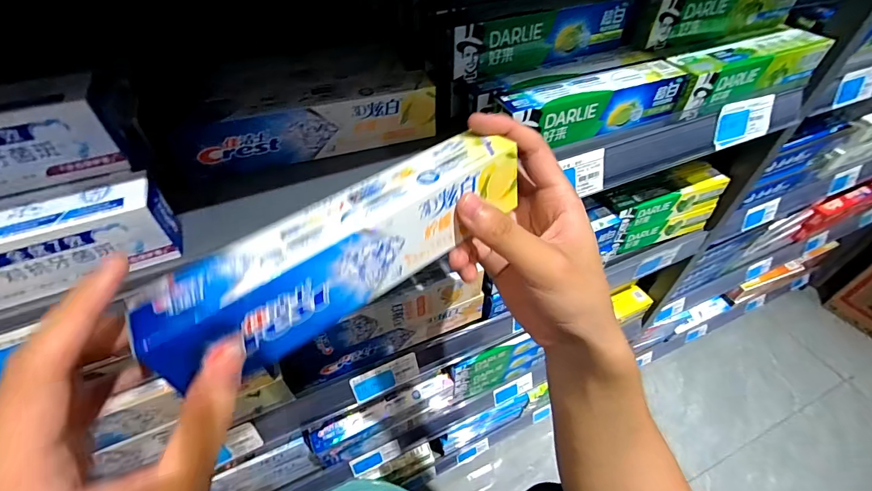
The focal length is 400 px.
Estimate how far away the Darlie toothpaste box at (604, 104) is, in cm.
36.4
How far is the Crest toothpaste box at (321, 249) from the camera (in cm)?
22.1
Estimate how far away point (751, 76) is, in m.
0.399
